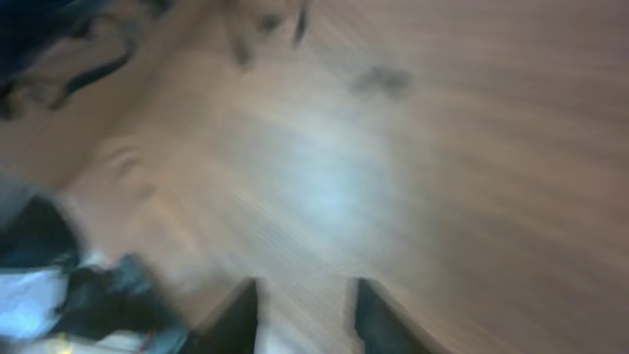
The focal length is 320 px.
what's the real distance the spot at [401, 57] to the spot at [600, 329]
I'd say 424 mm.
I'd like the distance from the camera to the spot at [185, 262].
I'd say 538 mm.
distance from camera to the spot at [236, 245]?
It's 506 mm away.
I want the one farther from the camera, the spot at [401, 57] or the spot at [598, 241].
The spot at [401, 57] is deeper.
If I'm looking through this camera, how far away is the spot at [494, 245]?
I'd say 351 mm.
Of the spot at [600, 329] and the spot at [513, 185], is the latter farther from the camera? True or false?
True
